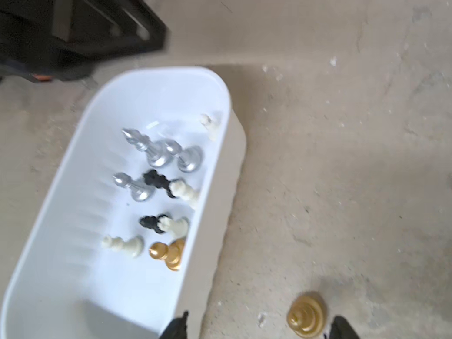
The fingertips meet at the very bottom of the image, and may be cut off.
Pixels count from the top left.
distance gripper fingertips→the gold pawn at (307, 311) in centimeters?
~12.3 centimeters
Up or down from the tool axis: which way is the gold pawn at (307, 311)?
down
